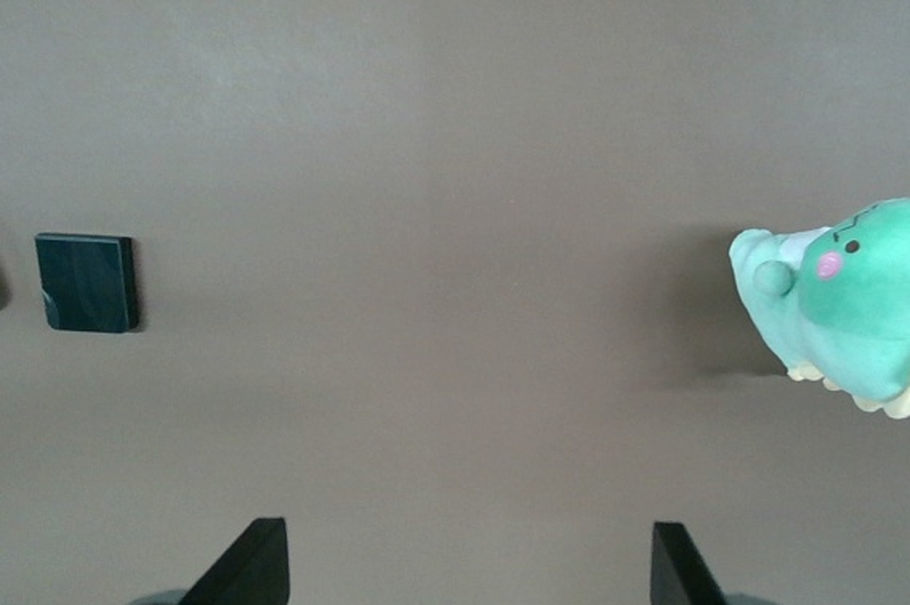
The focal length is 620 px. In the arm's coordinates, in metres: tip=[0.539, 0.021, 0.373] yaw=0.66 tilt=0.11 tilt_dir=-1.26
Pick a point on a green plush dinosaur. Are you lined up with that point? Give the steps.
Green plush dinosaur: pixel (873, 304)
Where the gripper would land: (516, 283)
Offset right in the picture ≈ 0.212 m
Offset up in the picture ≈ 0.017 m (measured parallel to the ground, though from here the point appears below the landing spot)
Picture right, in the arm's axes = (cos(yaw), sin(yaw)) = (cos(0.66), sin(0.66)) = (0.790, 0.613)
Picture up, in the arm's axes = (-sin(yaw), cos(yaw)) = (-0.613, 0.790)
Move = offset right × picture right + offset up × picture up = 0.212 × (0.790, 0.613) + 0.017 × (-0.613, 0.790) = (0.157, 0.143) m
New position = tip + move = (0.539, 0.021) + (0.157, 0.143) = (0.696, 0.164) m
Length of the move = √(0.157² + 0.143²) = 0.212 m
Lined up (within 0.02 m)? 0.212 ≥ 0.02, so no
